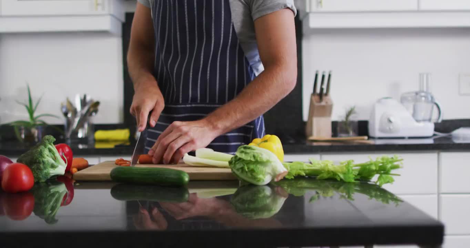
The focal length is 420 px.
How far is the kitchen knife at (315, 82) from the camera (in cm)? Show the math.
Opposite edges: (316, 70), (314, 93)
Real size parallel to the image plane ≈ 13.5 cm
Size in the image = √((316 - 314)² + (93 - 70)²) = 23 px
Depth = focal length × real size / size in the image = 420 × 13.5 / 23 = 246.5 cm
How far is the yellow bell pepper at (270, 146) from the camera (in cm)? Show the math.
Opposite edges: (249, 143), (283, 161)
Real size parallel to the image plane ≈ 8.8 cm
Size in the image = √((283 - 249)² + (161 - 143)²) = 38 px
Depth = focal length × real size / size in the image = 420 × 8.8 / 38 = 97.3 cm
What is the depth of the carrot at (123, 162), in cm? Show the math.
Opposite edges: (114, 161), (130, 162)
Real size parallel to the image plane ≈ 4.2 cm
Size in the image = √((130 - 114)² + (162 - 161)²) = 16 px
Depth = focal length × real size / size in the image = 420 × 4.2 / 16 = 110.2 cm
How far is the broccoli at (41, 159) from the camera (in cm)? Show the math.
Opposite edges: (18, 162), (51, 135)
Real size parallel to the image plane ≈ 9.2 cm
Size in the image = √((51 - 18)² + (162 - 135)²) = 43 px
Depth = focal length × real size / size in the image = 420 × 9.2 / 43 = 89.9 cm
